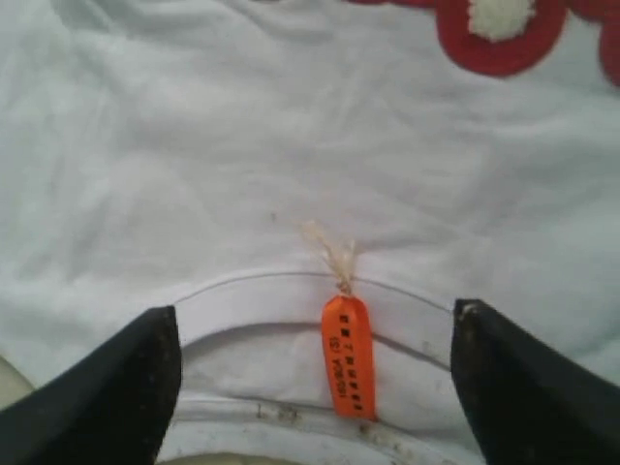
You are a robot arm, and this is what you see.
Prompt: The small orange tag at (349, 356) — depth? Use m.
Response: 0.168 m

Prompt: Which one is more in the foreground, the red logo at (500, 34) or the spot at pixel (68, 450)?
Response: The spot at pixel (68, 450)

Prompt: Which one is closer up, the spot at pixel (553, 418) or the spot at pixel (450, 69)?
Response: The spot at pixel (553, 418)

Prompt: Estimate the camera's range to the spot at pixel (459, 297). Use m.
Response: 0.167 m

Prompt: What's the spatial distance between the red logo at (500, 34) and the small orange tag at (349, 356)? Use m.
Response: 0.120 m

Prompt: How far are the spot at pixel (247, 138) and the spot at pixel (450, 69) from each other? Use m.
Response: 0.079 m

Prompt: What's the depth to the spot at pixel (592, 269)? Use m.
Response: 0.154 m

